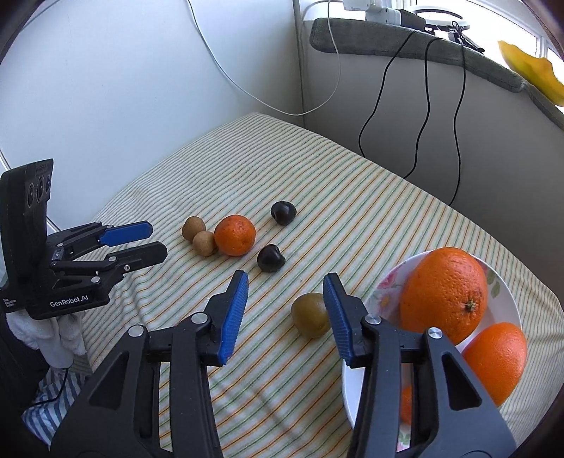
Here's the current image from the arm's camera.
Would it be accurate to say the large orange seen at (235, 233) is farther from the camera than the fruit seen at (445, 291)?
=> yes
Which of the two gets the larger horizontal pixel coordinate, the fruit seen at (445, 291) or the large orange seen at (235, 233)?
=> the fruit
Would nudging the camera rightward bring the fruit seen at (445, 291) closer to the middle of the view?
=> yes
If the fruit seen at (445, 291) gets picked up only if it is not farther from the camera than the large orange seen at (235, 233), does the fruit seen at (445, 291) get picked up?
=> yes
